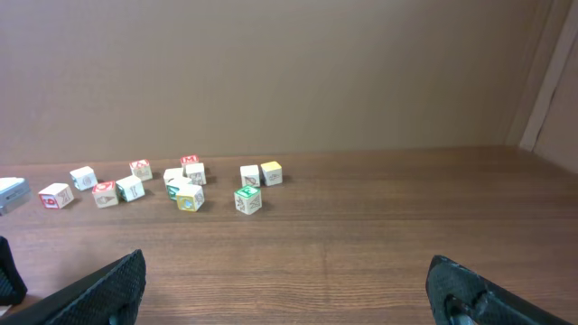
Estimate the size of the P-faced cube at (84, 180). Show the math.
Actual span: about 3.9 cm
Opposite edges: (80, 168), (87, 188)
Span in pixels = sqrt((87 - 80)^2 + (188 - 168)^2) = 21 px
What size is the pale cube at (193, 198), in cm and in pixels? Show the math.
Actual span: about 4.0 cm
Opposite edges: (176, 198), (203, 198)
Span in pixels = 203 - 176 = 27 px
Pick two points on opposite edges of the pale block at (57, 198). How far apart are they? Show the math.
Actual span: about 4.0 cm
Opposite edges: (51, 185), (62, 207)
Span in pixels = sqrt((62 - 51)^2 + (207 - 185)^2) = 25 px
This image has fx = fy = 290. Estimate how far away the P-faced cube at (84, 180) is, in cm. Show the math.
Distance from the camera = focal length * actual span / span in pixels = 290 * 3.9 / 21 = 53.9 cm
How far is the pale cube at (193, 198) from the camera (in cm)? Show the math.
Distance from the camera = focal length * actual span / span in pixels = 290 * 4.0 / 27 = 43.0 cm
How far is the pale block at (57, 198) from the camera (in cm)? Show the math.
Distance from the camera = focal length * actual span / span in pixels = 290 * 4.0 / 25 = 46.4 cm
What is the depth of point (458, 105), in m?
0.608
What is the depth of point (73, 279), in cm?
33.3
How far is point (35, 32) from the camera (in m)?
0.522
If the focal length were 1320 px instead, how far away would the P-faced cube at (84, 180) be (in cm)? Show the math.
Distance from the camera = focal length * actual span / span in pixels = 1320 * 3.9 / 21 = 245.1 cm
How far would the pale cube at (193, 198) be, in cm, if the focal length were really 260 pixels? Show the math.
Distance from the camera = focal length * actual span / span in pixels = 260 * 4.0 / 27 = 38.5 cm
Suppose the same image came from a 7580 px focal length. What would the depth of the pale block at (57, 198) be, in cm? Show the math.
Distance from the camera = focal length * actual span / span in pixels = 7580 * 4.0 / 25 = 1212.8 cm
